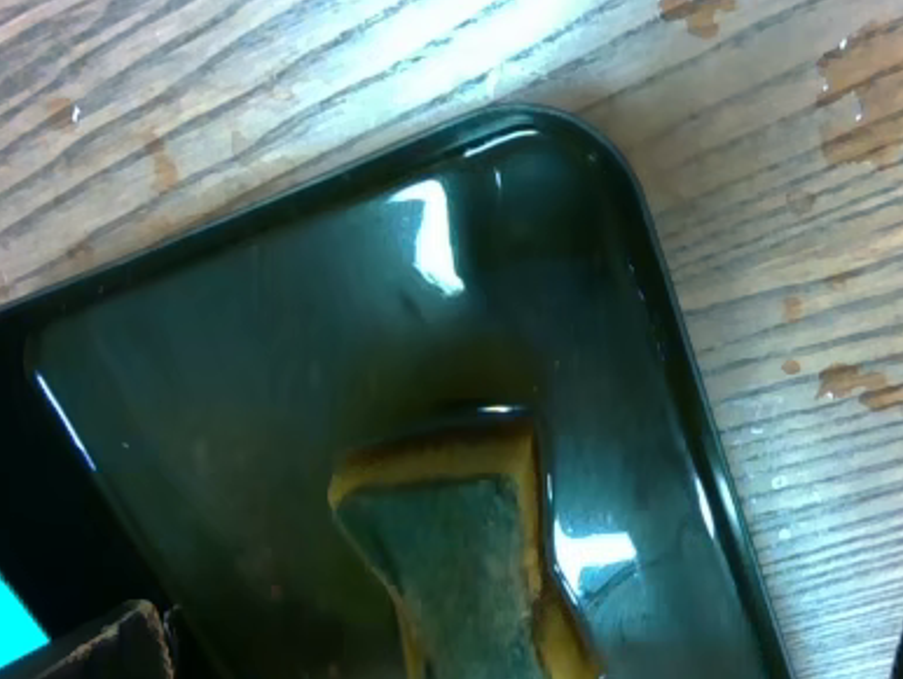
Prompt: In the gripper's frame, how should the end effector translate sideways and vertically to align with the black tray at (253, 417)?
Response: Left: 79 mm, down: 33 mm.

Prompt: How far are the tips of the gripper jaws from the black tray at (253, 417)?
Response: ~147 mm.

